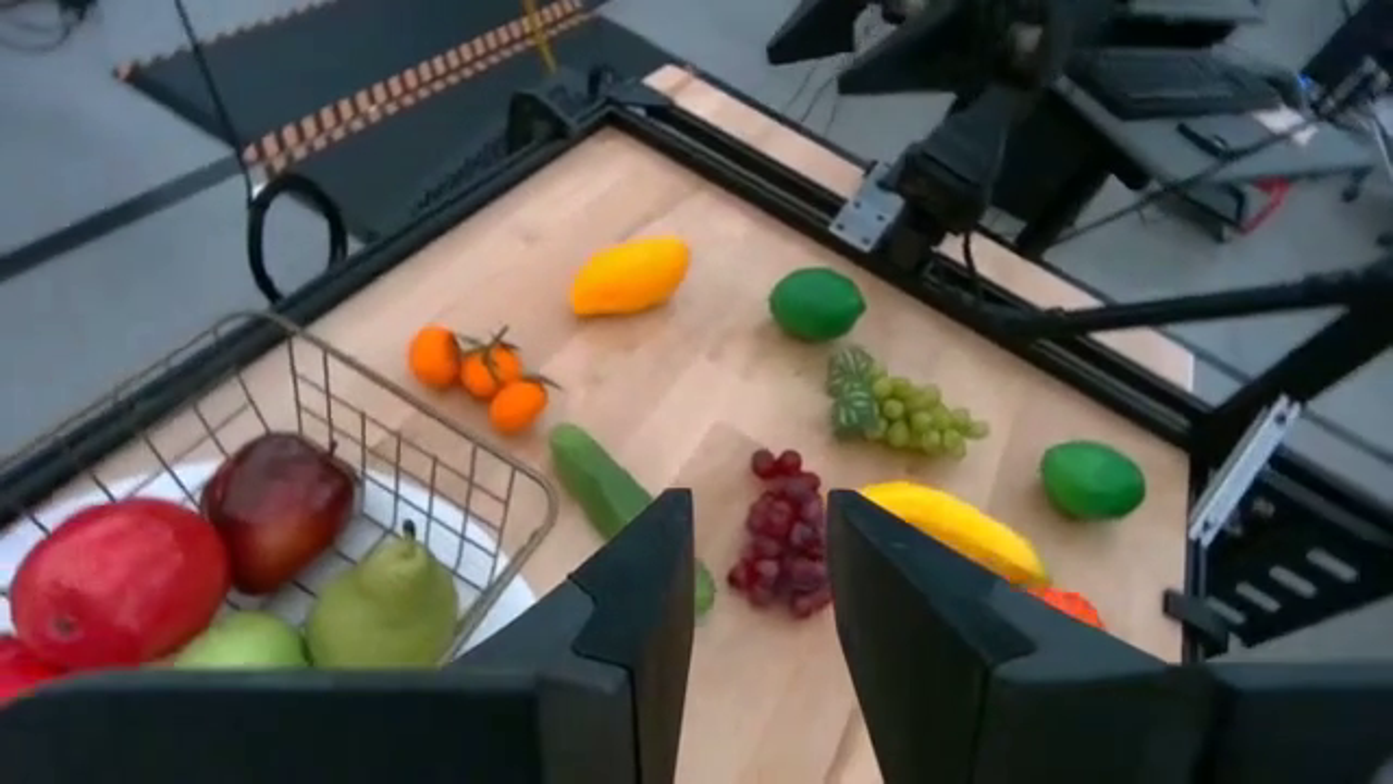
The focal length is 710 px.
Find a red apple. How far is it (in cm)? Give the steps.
Pixel: (284, 488)
Endpoints: (226, 461), (320, 555)
Apparent size = √((320 − 226)² + (555 − 461)²) = 133 px
Real size ≈ 7.5 cm
Depth = focal length × real size ÷ apparent size = 710 × 7.5 ÷ 133 = 40.0 cm
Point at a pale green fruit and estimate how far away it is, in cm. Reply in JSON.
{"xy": [249, 641], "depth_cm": 34.0}
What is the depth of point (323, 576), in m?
0.43
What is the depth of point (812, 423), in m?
0.61
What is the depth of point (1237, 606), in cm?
78.9
